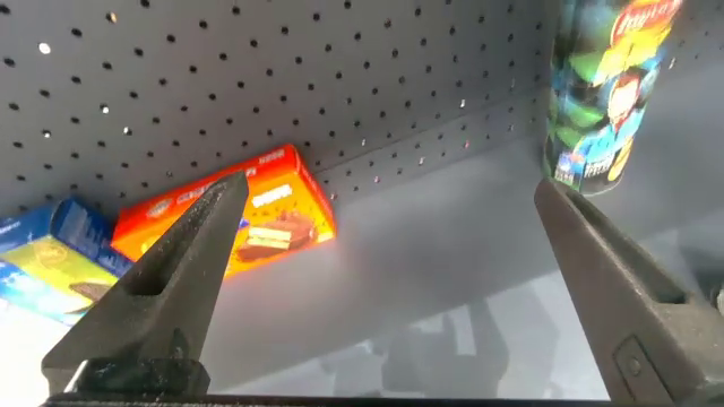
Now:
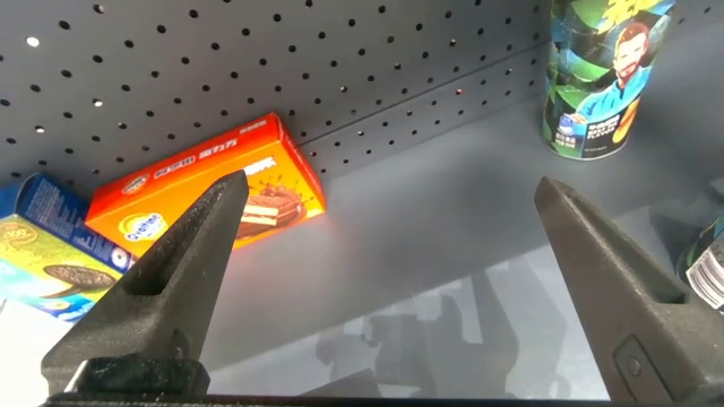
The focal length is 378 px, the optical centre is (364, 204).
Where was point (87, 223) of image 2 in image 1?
[112, 244]
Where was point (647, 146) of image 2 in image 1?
[643, 182]
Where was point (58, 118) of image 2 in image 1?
[91, 145]
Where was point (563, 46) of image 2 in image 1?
[562, 95]
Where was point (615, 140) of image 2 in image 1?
[611, 178]
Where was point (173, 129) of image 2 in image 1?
[196, 157]
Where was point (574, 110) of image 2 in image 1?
[571, 150]
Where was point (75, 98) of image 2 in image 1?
[108, 128]
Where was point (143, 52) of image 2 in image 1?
[174, 89]
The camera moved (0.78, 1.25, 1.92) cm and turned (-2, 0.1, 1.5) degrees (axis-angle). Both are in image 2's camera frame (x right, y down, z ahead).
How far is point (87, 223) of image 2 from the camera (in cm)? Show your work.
Same point in image 1: (112, 244)
Lens distortion: small
With the camera's turn undone = (112, 244) rotated by (2, -0.1, -1.5) degrees = (113, 237)
Parallax in x = 113 - 87 = 26 px
Pixels from centre = 113 - 364 = -251 px
Depth = (focal length * move right - pixels from centre * move ahead) / parallax = (378 * 0.78 - (-251) * 1.92) / 26 = (294.84 - (-481.92)) / 26 = 776.76 / 26 = 29.9 cm
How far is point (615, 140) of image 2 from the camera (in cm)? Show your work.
Same point in image 1: (611, 178)
Lens distortion: small
With the camera's turn undone = (611, 178) rotated by (2, -0.1, -1.5) degrees = (610, 158)
Parallax in y = 158 - 140 = 18 px
Pixels from centre = 158 - 204 = -46 px
Depth = (focal length * move down - pixels from centre * move ahead) / parallax = (378 * 1.25 - (-46) * 1.92) / 18 = (472.5 - (-88.32)) / 18 = 560.82 / 18 = 31.2 cm
